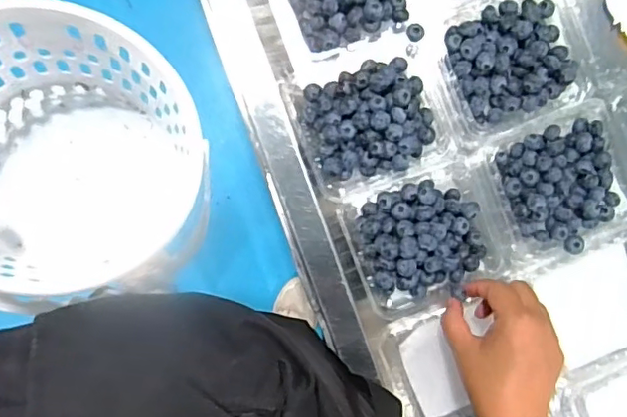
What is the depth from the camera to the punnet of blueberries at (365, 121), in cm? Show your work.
Edge pixels: (303, 147), (434, 114)
Physical size parallel to the image plane ≈ 11.5 cm
Size in the image = √((434 − 303)² + (147 − 114)²) = 135 px
Focal length ≈ 560 px
Distance from the camera = focal length × physical size / size in the image = 560 × 11.5 / 135 = 47.7 cm
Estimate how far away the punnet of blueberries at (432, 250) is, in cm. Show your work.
Edge pixels: (352, 259), (494, 206)
Physical size parallel to the image plane ≈ 13.4 cm
Size in the image = √((494 − 352)² + (259 − 206)²) = 152 px
Distance from the camera = focal length × physical size / size in the image = 560 × 13.4 / 152 = 49.4 cm
